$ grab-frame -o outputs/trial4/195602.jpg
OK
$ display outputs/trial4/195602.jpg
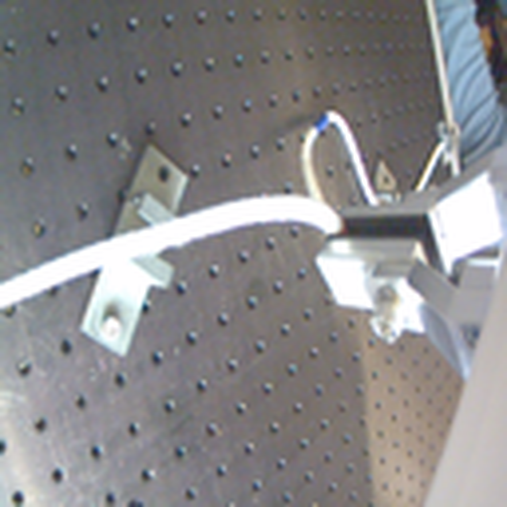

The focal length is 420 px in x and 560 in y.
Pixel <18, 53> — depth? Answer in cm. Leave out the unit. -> 19.1
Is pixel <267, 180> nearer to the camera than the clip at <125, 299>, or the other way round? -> clip at <125, 299>
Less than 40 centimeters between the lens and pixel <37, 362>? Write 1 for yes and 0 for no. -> 1
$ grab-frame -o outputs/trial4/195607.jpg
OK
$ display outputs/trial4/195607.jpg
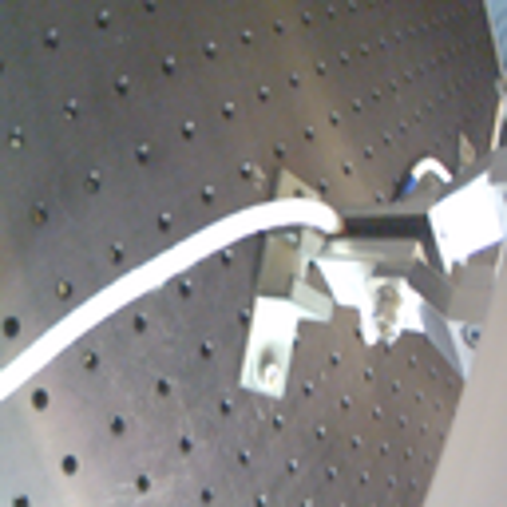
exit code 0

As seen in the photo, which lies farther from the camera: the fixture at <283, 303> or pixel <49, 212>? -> fixture at <283, 303>
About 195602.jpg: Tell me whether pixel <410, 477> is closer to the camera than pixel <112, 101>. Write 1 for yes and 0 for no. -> 0
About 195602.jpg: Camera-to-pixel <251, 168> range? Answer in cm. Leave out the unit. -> 28.8
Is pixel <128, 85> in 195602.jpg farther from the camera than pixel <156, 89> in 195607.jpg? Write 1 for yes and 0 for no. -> 1
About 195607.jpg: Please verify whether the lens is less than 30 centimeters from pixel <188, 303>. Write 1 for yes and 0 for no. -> 1
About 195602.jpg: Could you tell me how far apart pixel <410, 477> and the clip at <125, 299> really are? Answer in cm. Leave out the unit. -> 36.6
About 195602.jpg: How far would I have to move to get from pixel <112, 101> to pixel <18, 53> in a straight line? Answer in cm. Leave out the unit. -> 5.7
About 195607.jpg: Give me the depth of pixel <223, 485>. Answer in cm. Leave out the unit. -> 20.1
